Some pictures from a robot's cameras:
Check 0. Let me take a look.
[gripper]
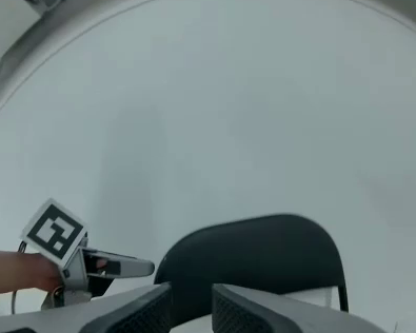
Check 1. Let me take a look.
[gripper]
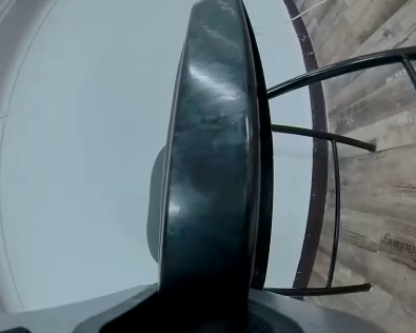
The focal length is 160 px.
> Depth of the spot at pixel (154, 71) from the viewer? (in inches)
27.4 inches
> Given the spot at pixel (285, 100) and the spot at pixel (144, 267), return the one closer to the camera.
The spot at pixel (144, 267)
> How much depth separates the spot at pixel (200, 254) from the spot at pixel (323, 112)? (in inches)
22.8 inches
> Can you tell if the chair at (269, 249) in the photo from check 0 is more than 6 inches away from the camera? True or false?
True
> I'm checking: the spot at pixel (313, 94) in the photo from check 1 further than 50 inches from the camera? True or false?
False
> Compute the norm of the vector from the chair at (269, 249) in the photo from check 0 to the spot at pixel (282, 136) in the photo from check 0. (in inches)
10.6 inches
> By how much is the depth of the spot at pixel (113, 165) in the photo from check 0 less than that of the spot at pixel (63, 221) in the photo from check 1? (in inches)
7.0 inches
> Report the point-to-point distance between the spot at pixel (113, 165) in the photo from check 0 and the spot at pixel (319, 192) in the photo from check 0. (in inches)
21.4 inches
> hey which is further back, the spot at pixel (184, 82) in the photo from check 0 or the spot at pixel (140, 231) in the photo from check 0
The spot at pixel (184, 82) in the photo from check 0
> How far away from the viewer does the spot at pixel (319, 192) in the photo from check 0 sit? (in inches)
13.9 inches
